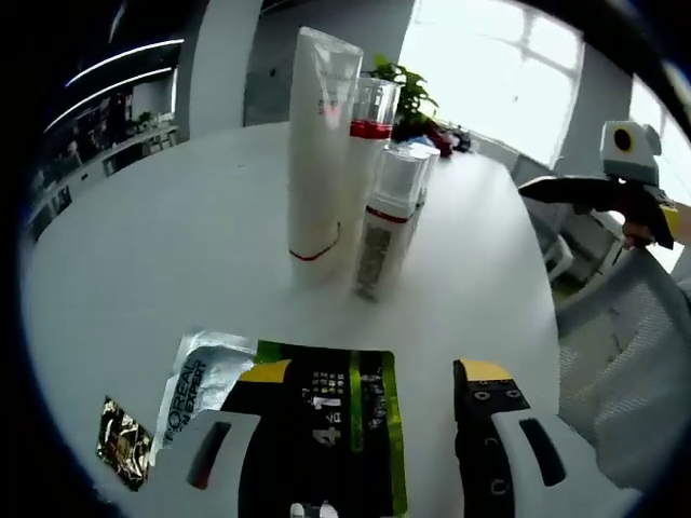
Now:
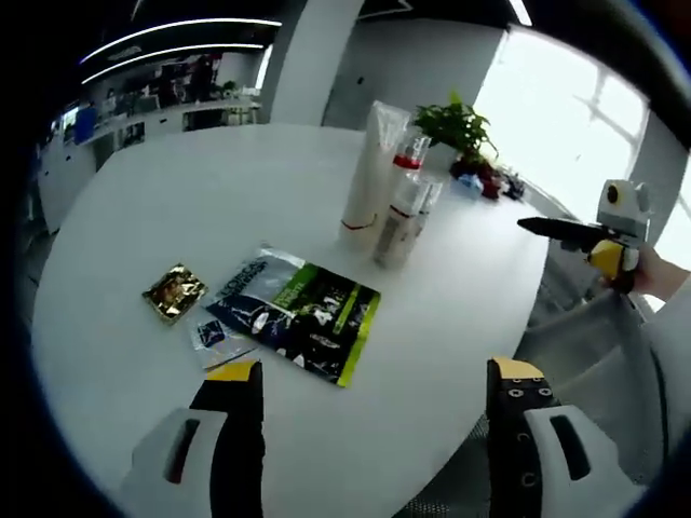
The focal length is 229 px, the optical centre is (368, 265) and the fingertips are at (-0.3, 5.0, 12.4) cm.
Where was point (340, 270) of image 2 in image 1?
[315, 333]
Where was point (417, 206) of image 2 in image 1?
[413, 199]
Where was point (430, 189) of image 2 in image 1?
[426, 168]
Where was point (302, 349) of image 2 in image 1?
[324, 496]
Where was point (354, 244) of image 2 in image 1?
[313, 276]
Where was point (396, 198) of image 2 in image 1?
[374, 193]
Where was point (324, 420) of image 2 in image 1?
out of view
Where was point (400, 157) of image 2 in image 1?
[358, 124]
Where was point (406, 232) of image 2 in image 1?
[402, 244]
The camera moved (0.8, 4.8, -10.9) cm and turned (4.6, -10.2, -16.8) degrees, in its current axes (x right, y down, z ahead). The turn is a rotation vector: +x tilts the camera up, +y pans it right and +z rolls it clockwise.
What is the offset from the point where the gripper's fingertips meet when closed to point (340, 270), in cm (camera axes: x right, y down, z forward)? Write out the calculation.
In image 1: (315, 333)
Lens distortion: small
Without the rotation = (315, 333) rotated by (-4.6, 10.2, 16.8) degrees = (336, 338)
Disparity in y = 338 - 270 = 68 px
Pixels from centre = 338 - 265 = 73 px
Depth = (focal length * move down - pixels from centre * move ahead) / disparity = (229 * 4.8 - 73 * (-10.9)) / 68 = (1099.2 - (-795.7)) / 68 = 1894.9 / 68 = 27.9 cm
Right of the camera = (x - centre x) * depth / focal length = (340 - 368) * 27.9 / 229 = -3.4 cm
Down from the camera = (y - centre y) * depth / focal length = (270 - 265) * 27.9 / 229 = 0.6 cm
Offset = (right, down, depth) - fingertips = (-3.4, 0.6, 27.9) - (-0.3, 5.0, 12.4) = (-3.1, -4.4, 15.5) cm
Is that point where the fingertips would close? no
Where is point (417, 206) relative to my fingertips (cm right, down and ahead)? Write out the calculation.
In image 1: (413, 199)
Lens distortion: small
Without the rotation = (413, 199) rotated by (-4.6, 10.2, 16.8) degrees = (471, 237)
Disparity in x = 471 - 417 = 54 px
Pixels from centre = 471 - 368 = 103 px
Depth = (focal length * move right - pixels from centre * move ahead) / disparity = (229 * 0.8 - 103 * (-10.9)) / 54 = (183.2 - (-1122.7)) / 54 = 1305.9 / 54 = 24.2 cm
Right of the camera ~ 5.4 cm
Down from the camera ~ -6.5 cm
Offset = (right, down, depth) - fingertips = (5.4, -6.5, 24.2) - (-0.3, 5.0, 12.4) = (5.7, -11.5, 11.8) cm
Is that point where the fingertips would close? no
